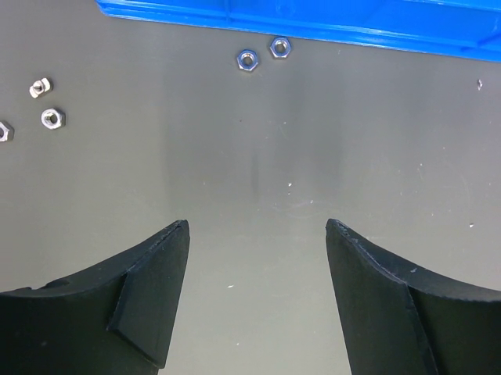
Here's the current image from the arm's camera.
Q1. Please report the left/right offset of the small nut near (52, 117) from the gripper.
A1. Left: 14.5 cm

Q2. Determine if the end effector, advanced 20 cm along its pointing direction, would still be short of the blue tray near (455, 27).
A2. No

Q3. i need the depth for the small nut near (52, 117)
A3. Approximately 21.4 cm

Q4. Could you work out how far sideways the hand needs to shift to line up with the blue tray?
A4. Right: 11.1 cm

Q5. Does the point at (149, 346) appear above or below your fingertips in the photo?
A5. Below

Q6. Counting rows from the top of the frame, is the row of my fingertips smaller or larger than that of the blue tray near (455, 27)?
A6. Larger

